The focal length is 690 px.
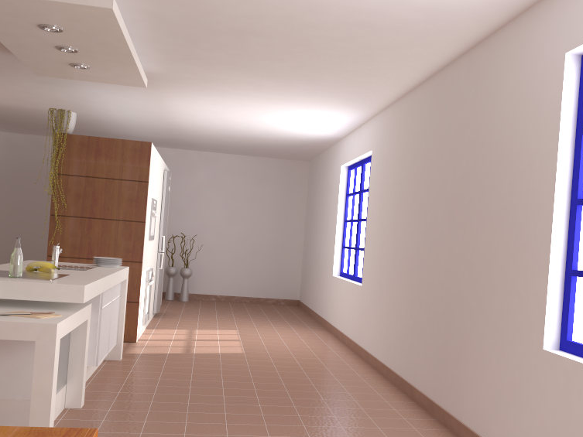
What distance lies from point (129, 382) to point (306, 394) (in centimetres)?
131

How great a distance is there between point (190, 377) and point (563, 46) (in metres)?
3.64

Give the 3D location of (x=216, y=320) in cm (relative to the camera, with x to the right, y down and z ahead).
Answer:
(-98, 134, 904)

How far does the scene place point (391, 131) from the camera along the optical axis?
21.2ft

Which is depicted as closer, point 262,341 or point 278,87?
point 278,87

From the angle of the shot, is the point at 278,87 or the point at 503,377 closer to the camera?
the point at 503,377

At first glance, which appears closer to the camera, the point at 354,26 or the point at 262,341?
the point at 354,26

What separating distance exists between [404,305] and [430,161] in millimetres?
1209

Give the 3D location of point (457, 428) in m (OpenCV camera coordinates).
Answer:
(1.03, 1.31, 4.16)

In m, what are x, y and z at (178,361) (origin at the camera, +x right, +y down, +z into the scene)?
(-0.99, 1.25, 6.04)

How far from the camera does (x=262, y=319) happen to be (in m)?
9.47

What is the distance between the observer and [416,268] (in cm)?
532

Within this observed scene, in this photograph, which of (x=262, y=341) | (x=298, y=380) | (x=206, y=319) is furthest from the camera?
(x=206, y=319)

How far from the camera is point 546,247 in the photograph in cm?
328

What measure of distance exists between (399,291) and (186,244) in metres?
6.47

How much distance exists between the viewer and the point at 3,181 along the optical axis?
11308mm

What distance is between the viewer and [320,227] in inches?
399

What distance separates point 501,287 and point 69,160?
15.2ft

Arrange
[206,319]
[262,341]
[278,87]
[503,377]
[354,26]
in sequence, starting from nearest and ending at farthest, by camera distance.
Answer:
[503,377] → [354,26] → [278,87] → [262,341] → [206,319]

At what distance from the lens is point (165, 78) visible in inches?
248

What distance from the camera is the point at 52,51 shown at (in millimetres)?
5080

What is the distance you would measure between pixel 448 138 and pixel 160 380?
280 centimetres

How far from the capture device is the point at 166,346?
6.76 metres
